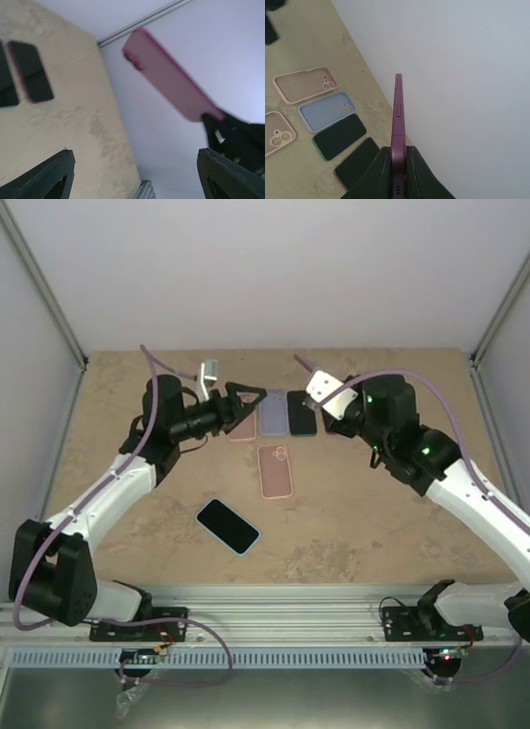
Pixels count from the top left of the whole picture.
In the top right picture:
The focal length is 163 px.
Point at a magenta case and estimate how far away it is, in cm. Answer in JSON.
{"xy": [398, 112], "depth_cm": 11.0}
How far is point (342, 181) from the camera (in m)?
0.382
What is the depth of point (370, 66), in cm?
62.8
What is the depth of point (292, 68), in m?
0.416
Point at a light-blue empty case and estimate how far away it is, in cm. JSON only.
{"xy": [326, 110], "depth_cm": 43.2}
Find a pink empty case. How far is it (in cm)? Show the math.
Pixel: (304, 84)
Edges: (278, 92), (330, 73)
Size in pixels = sqrt((330 - 278)^2 + (92 - 73)^2) = 55 px
Real size ≈ 15.4 cm
Depth = focal length * real size / size in pixels = 163 * 15.4 / 55 = 45.6 cm
